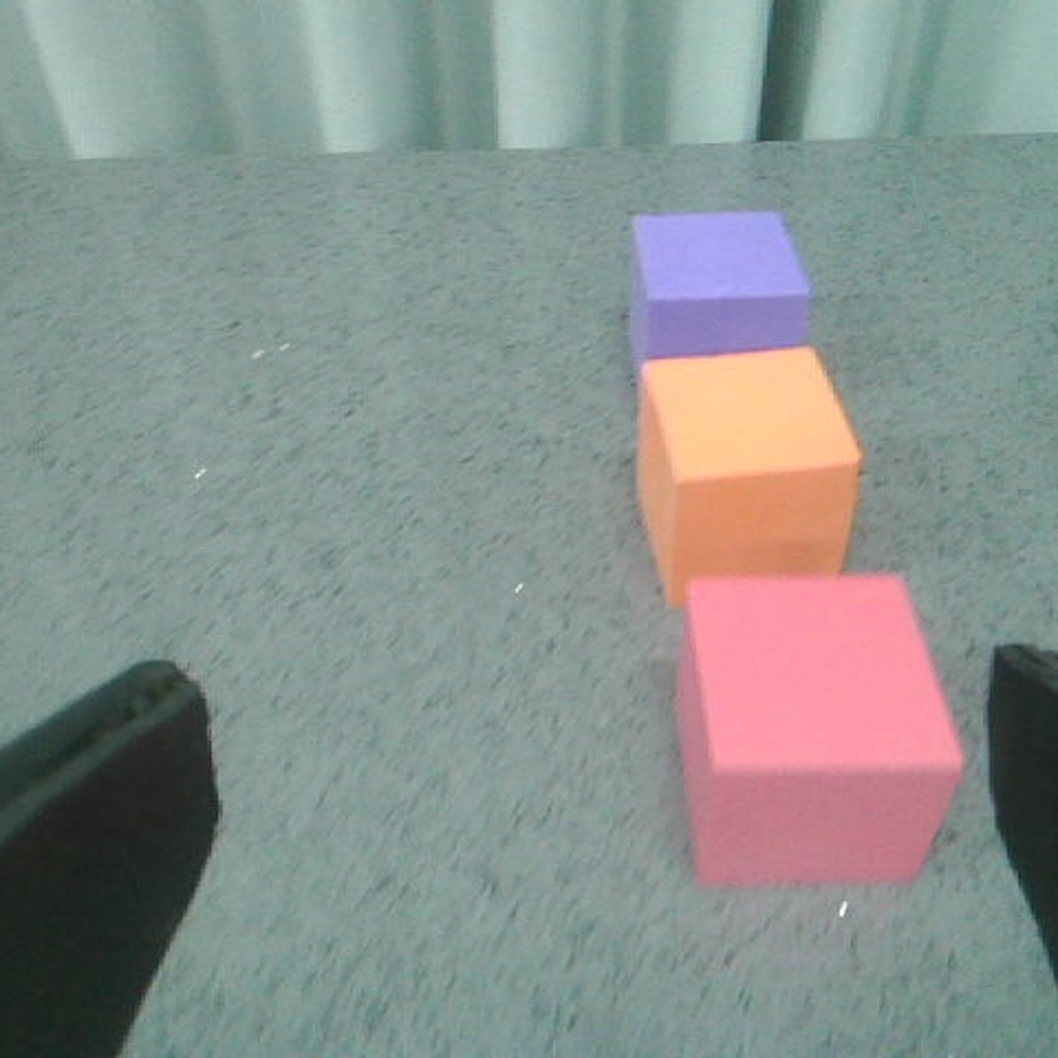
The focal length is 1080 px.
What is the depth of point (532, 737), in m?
0.33
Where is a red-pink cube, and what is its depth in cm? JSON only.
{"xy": [823, 754], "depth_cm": 25.6}
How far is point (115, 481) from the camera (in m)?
0.41
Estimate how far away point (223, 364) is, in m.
0.46
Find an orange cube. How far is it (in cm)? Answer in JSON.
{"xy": [750, 450], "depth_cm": 33.2}
